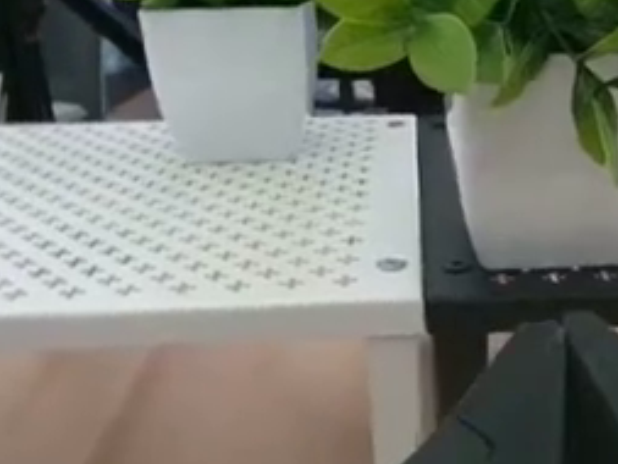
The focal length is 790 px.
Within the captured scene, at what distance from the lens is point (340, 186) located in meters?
0.332

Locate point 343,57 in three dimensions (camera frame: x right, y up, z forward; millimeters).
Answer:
(9, 42, 193)

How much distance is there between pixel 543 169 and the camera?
21.6 cm

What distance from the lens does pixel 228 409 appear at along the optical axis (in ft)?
1.416

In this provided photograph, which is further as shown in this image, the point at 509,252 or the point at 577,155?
the point at 509,252

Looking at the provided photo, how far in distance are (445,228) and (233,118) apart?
4.80 inches

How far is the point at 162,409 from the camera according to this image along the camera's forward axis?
43.9cm

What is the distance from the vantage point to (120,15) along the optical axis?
29.30 inches

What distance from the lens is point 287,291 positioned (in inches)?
9.58

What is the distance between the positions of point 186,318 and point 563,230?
0.367ft

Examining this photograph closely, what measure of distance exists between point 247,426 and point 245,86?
0.172 m

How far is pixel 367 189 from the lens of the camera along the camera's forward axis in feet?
1.069

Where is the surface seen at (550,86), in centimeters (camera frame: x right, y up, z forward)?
(6.3, 3.8, 20.1)

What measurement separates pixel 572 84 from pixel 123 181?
212 millimetres

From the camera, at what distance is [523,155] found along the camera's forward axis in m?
0.214

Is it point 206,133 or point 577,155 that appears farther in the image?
point 206,133

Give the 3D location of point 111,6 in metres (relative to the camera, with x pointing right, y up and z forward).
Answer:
(-0.167, 0.199, 0.745)

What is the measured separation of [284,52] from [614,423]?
289 millimetres

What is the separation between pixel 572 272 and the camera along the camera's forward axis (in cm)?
23.7

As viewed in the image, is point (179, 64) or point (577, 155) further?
point (179, 64)

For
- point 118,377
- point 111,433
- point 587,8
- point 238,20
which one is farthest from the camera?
point 118,377

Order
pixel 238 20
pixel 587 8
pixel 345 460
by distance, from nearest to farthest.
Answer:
1. pixel 587 8
2. pixel 238 20
3. pixel 345 460

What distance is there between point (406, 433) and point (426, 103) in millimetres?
498
